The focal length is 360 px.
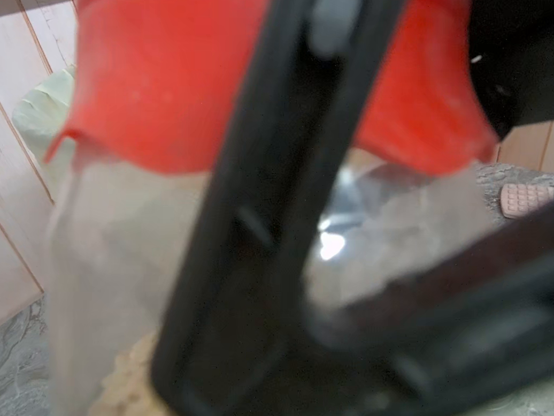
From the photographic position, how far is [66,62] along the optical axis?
49.3 centimetres

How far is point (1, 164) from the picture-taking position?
1.531 feet

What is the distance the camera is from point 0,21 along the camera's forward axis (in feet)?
1.39

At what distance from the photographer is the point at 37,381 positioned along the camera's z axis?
41.2 centimetres

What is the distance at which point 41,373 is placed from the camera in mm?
419

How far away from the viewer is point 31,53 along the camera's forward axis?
45.9cm
